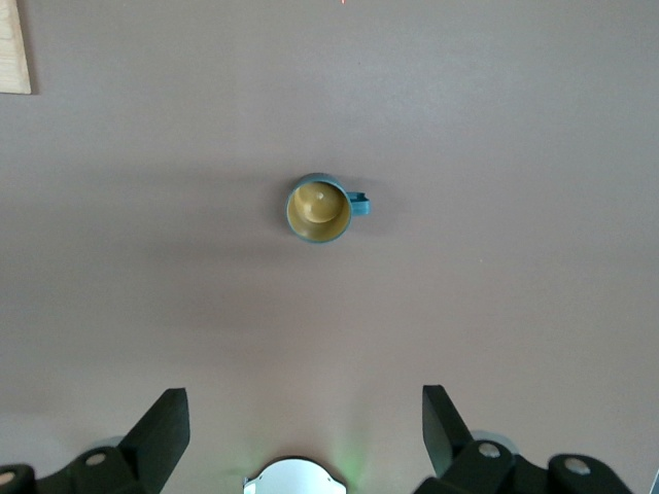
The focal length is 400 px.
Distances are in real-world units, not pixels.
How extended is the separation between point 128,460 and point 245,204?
494 mm

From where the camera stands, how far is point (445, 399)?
13.2 centimetres

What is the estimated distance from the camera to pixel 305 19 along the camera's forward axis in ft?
1.680

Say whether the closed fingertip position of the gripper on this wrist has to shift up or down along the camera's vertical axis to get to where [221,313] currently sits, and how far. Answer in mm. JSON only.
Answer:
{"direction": "down", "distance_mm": 44}

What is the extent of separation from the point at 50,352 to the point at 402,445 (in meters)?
0.625

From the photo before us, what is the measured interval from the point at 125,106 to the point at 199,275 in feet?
0.854

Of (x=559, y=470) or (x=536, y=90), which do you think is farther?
(x=536, y=90)

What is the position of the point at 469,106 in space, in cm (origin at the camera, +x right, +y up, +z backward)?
(18.8, 19.5, -54.4)

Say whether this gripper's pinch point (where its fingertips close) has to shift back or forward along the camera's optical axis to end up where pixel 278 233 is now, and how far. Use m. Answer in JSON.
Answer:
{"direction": "forward", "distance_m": 0.434}

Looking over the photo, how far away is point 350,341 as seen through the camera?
652 mm

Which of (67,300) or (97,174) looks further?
(67,300)

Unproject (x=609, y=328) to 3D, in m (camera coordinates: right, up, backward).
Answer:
(0.453, -0.131, -0.645)

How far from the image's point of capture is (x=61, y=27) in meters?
0.514

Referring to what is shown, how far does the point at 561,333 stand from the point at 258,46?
0.636 metres

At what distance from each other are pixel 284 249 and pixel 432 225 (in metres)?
0.225

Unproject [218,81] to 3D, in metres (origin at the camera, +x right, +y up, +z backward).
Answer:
(-0.153, 0.225, -0.534)

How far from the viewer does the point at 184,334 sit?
64.8 cm

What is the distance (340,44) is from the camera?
0.521 metres

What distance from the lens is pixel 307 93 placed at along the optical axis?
53.9 cm

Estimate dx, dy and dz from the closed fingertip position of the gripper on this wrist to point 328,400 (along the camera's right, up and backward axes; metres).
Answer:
(0.005, -0.203, -0.523)

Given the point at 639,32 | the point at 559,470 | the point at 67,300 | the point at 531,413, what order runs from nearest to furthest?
the point at 559,470
the point at 639,32
the point at 67,300
the point at 531,413

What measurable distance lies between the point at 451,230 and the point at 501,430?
39.0 centimetres

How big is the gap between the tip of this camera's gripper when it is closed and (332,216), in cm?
42.3

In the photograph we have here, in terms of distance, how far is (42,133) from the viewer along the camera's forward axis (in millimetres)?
553

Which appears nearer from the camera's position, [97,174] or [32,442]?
[97,174]

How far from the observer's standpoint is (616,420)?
0.699 m

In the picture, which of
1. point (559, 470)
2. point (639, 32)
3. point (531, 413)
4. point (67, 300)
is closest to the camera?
point (559, 470)
